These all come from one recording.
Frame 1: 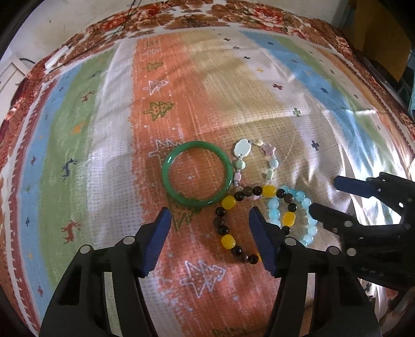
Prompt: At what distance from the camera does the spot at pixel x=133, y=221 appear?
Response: 13.6 cm.

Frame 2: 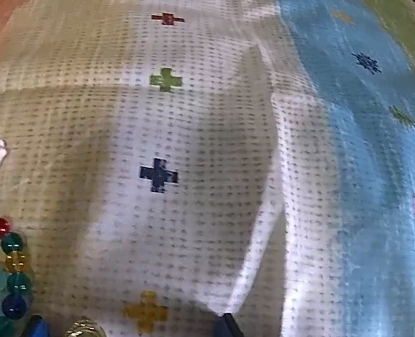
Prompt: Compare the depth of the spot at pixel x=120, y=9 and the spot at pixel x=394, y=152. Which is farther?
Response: The spot at pixel x=120, y=9.

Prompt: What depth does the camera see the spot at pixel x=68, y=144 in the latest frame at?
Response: 14.3 cm.

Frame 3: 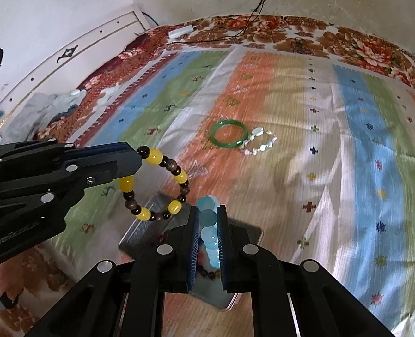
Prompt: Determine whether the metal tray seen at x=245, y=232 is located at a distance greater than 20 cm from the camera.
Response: No.

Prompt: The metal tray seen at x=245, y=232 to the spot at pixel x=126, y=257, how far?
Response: 22.6 cm.

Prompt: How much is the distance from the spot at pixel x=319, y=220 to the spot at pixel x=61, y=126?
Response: 76.7 cm.

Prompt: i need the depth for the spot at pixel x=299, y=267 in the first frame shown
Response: 5.5 cm.

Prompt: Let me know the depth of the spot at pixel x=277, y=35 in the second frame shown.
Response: 21.0 cm.

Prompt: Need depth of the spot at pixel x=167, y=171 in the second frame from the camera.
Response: 14.0 cm.

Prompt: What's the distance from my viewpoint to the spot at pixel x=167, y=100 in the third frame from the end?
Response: 20.4 cm.

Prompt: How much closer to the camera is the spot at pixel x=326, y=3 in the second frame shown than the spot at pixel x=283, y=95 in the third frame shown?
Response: 15.6 cm.

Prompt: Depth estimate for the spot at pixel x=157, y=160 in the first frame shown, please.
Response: 16.7 cm.

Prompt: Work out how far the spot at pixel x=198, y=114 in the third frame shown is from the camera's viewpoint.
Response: 42.8 cm.

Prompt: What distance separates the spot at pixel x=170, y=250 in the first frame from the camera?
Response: 12.9 cm.

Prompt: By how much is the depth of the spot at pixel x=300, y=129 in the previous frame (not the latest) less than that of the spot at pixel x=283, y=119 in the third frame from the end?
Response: 3.3 cm.

